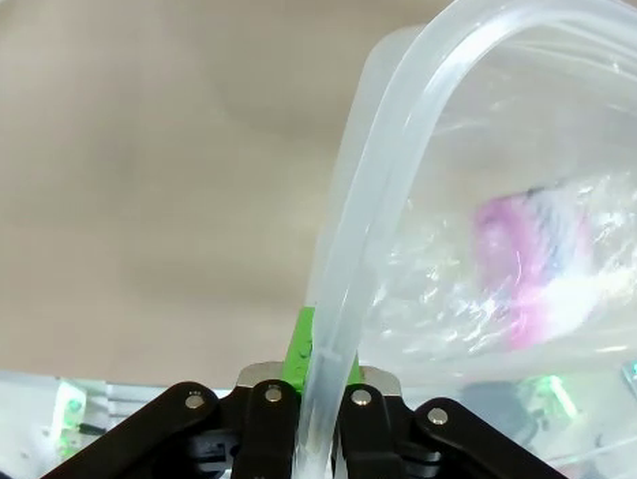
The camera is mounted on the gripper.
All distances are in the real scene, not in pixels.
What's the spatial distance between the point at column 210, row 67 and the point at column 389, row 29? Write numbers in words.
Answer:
Four inches
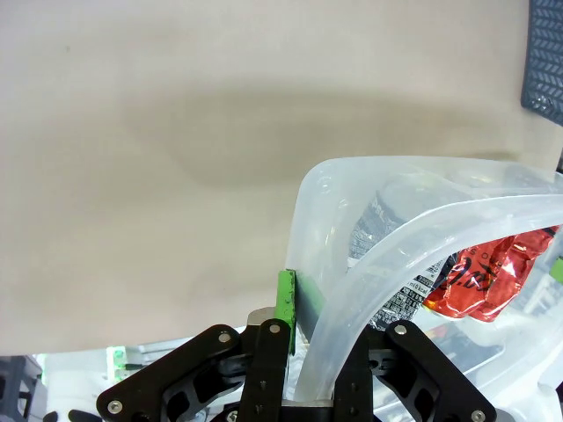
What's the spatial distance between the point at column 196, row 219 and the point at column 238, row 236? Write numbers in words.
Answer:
Two inches
